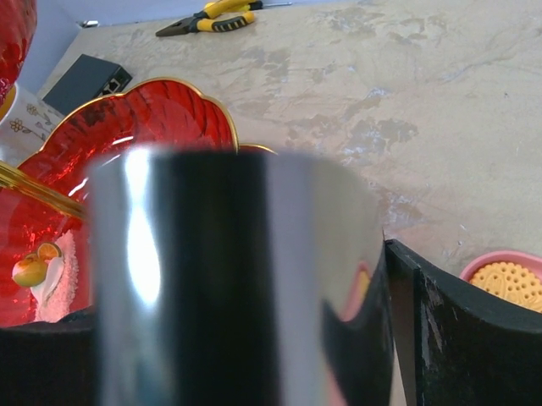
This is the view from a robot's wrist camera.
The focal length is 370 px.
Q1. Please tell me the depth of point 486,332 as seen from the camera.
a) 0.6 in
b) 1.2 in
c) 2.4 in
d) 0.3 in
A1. c

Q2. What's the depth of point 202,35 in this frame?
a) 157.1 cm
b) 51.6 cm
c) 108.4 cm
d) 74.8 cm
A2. b

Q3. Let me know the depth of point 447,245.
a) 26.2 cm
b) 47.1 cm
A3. a

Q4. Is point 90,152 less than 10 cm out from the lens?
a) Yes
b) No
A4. b

